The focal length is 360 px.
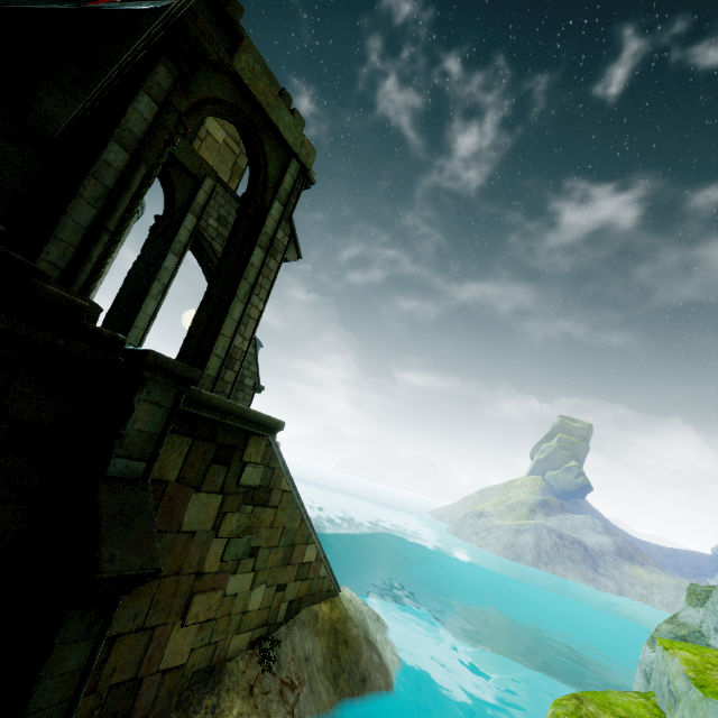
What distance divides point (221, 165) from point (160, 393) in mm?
11025

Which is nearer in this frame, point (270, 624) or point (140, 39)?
point (140, 39)

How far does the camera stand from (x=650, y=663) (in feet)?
22.2

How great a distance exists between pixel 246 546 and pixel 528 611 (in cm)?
3496

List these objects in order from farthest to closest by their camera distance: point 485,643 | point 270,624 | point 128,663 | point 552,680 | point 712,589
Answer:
point 485,643, point 552,680, point 712,589, point 270,624, point 128,663

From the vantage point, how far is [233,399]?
13719mm

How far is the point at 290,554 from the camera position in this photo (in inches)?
304

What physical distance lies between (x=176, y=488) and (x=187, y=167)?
10435 millimetres

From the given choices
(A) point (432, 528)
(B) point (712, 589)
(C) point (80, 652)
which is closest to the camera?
(C) point (80, 652)

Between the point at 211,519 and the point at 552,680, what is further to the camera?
the point at 552,680

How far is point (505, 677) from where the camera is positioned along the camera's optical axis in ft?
38.2

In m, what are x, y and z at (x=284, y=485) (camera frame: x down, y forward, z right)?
(2.60, 7.40, -1.54)

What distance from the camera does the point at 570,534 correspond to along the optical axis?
42.0 metres

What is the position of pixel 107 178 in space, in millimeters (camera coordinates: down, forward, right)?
(-3090, 6160, -4322)

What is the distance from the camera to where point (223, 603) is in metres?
6.31

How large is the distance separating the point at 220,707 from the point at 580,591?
40170 mm

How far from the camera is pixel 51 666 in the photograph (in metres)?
3.34

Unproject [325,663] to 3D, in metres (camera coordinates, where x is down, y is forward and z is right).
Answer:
(6.61, 7.79, -0.72)

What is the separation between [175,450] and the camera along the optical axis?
17.4 feet

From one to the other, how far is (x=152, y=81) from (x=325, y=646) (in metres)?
12.0

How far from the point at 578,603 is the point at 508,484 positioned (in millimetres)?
39218

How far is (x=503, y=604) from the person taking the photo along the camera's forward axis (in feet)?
107

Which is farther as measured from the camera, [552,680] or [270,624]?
[552,680]
